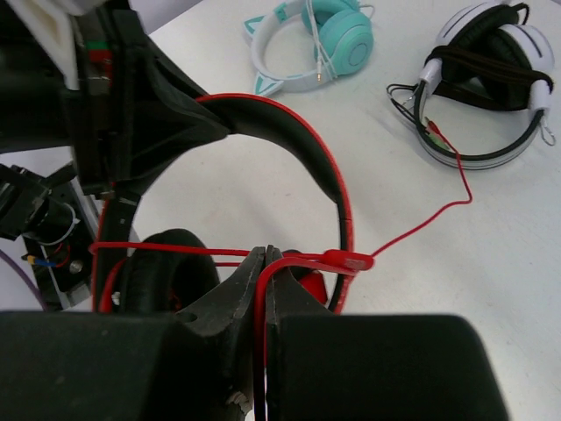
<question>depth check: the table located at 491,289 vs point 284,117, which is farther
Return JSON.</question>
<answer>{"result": "table located at 491,289"}</answer>
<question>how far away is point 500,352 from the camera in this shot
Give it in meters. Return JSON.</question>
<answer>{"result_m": 0.349}</answer>
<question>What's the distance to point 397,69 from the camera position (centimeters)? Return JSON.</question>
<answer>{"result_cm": 50.8}</answer>
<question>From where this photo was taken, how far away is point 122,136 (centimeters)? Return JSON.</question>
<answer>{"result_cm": 16.8}</answer>
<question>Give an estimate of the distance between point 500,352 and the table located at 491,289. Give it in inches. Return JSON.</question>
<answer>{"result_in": 2.5}</answer>
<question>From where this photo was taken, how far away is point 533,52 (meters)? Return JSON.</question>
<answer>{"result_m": 0.376}</answer>
